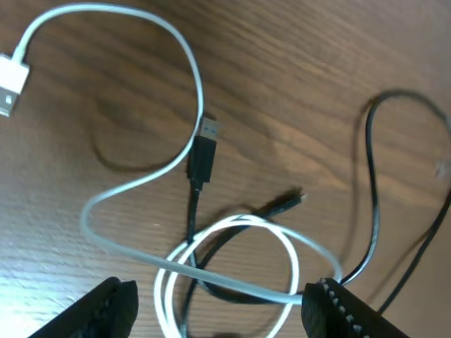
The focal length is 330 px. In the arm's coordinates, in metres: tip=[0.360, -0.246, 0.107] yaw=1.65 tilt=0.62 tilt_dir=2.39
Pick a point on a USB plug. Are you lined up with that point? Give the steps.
USB plug: at (10, 73)
Where the gripper would land if lowered straight down: (130, 227)
Error right in the image ≈ -0.060 m
Error up in the image ≈ 0.083 m
Image right, in the arm's axes = (cos(yaw), sin(yaw)) = (cos(1.65), sin(1.65)) = (-0.079, 0.997)
Image up, in the arm's axes = (-sin(yaw), cos(yaw)) = (-0.997, -0.079)
Move = error right * image right + error up * image up = -0.060 * (-0.079, 0.997) + 0.083 * (-0.997, -0.079) = (-0.078, -0.066) m
New position = tip + move = (0.360, -0.246) + (-0.078, -0.066) = (0.282, -0.312) m
Length of the move = sqrt((-0.078)^2 + (-0.066)^2) = 0.102 m
Lined up (within 0.02 m)? 0.102 >= 0.02, so no
